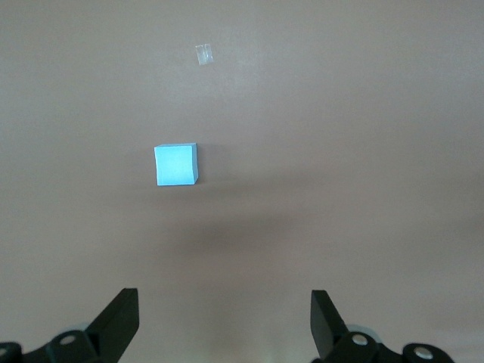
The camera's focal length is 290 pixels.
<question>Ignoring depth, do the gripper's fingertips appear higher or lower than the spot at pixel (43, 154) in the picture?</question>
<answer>lower</answer>
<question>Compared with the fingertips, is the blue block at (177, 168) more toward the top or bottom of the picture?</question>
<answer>top</answer>
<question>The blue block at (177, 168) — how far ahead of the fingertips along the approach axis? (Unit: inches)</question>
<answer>about 11.3 inches</answer>
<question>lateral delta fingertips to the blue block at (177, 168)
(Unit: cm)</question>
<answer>9.2 centimeters to the left</answer>
